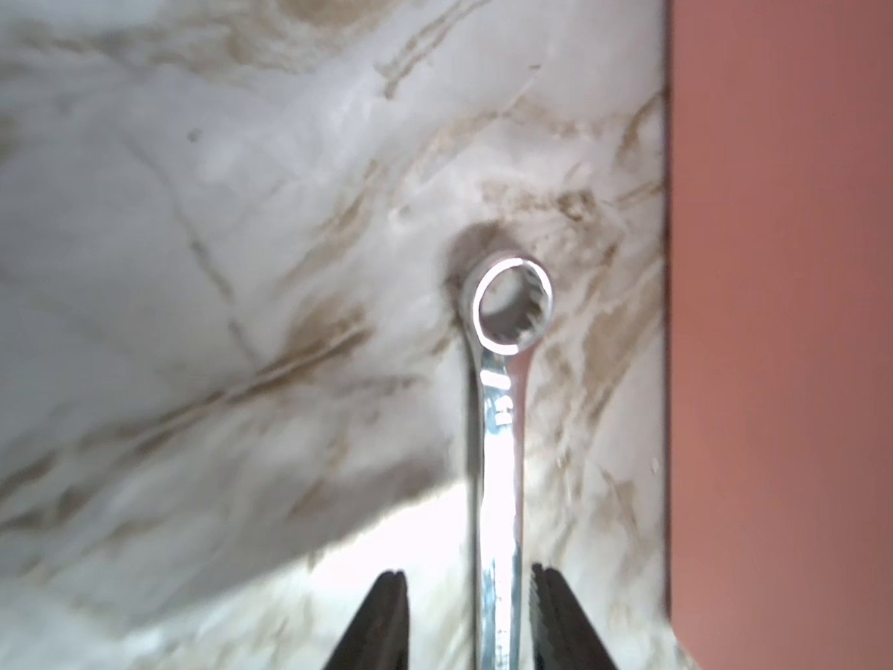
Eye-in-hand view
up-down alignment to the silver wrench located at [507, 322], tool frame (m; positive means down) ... -0.042
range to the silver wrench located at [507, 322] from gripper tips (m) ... 0.058
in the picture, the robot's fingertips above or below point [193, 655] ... above
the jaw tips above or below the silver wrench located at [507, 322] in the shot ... below
